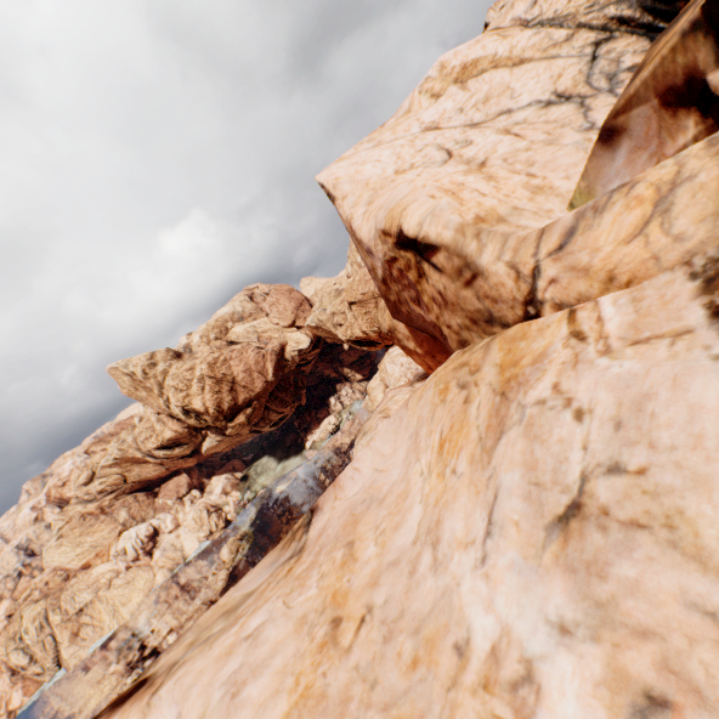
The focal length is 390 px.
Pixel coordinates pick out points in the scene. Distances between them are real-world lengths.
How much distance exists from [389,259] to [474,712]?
9823mm

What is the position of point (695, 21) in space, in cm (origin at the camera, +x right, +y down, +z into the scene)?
(493, -495, 554)

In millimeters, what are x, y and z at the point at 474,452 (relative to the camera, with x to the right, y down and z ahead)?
(1972, 1581, 6574)

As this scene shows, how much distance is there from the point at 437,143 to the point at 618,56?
23.6 feet

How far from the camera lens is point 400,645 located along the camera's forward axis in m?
5.36

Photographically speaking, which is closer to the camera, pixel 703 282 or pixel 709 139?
pixel 703 282

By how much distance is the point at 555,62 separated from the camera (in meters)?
14.4

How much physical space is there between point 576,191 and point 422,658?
9330 mm

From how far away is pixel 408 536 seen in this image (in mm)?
6860

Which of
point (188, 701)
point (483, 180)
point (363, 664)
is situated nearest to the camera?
point (363, 664)

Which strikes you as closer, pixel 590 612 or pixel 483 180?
pixel 590 612

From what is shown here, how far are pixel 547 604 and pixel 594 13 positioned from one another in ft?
65.4

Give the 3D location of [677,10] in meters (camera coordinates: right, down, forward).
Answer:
(11.00, -12.06, 13.08)

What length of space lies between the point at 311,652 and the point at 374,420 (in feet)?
66.6

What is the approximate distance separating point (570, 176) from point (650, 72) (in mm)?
3708

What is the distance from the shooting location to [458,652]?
15.3 ft

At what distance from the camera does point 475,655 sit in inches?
175

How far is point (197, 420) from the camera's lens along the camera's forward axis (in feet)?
265

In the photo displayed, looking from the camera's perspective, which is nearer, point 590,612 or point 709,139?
point 590,612

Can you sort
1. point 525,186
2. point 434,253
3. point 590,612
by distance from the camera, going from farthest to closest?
point 525,186, point 434,253, point 590,612

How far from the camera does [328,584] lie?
7.18 metres

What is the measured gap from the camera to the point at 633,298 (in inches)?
225

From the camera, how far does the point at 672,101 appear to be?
6.40 metres
